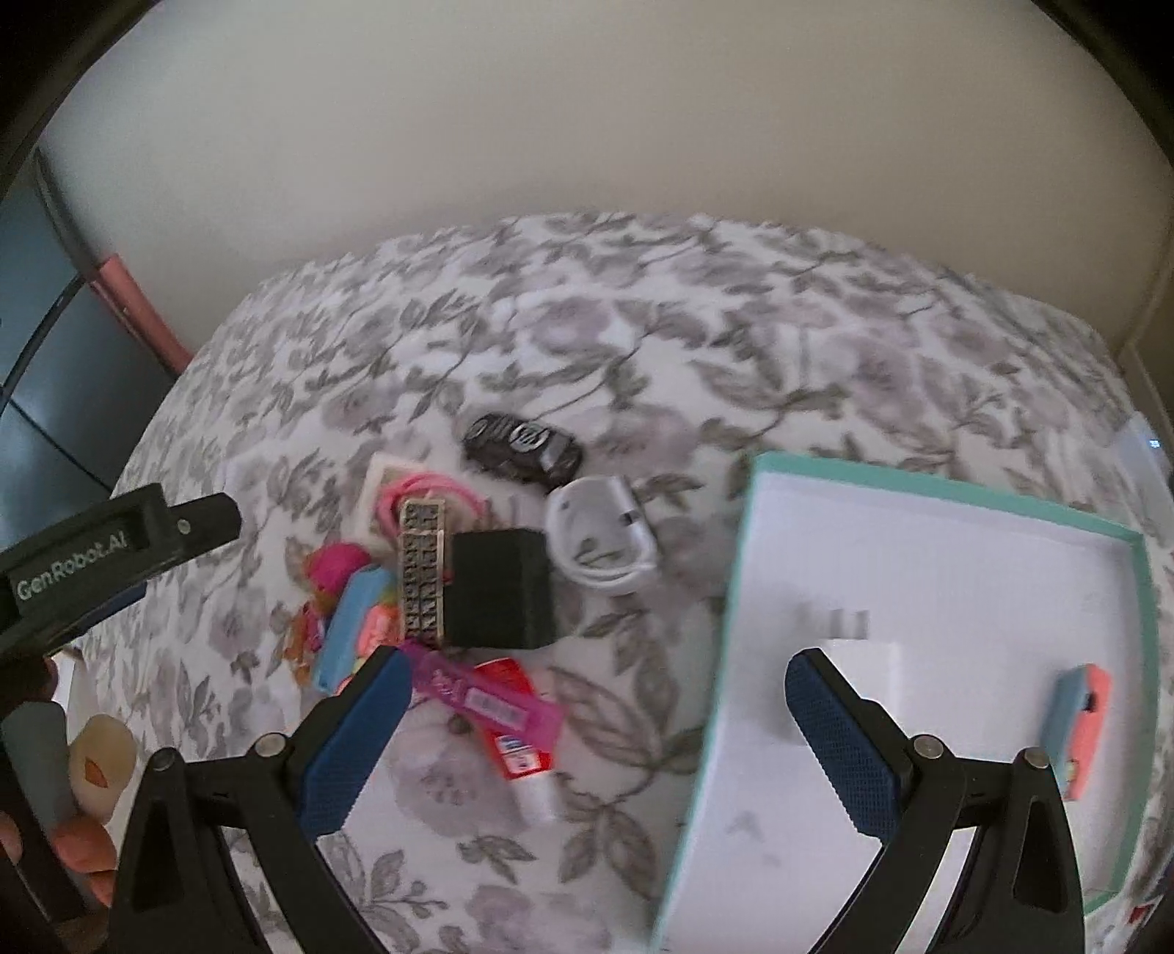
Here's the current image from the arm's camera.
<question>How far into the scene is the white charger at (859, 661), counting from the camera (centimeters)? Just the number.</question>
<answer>14.5</answer>
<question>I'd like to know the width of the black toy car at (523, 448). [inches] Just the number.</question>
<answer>1.4</answer>
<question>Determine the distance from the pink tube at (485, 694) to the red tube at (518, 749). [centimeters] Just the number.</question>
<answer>2.7</answer>
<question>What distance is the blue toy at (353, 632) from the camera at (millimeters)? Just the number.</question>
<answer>183</answer>
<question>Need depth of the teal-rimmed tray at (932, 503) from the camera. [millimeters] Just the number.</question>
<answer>181</answer>
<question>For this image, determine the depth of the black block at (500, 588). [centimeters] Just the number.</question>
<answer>18.2</answer>
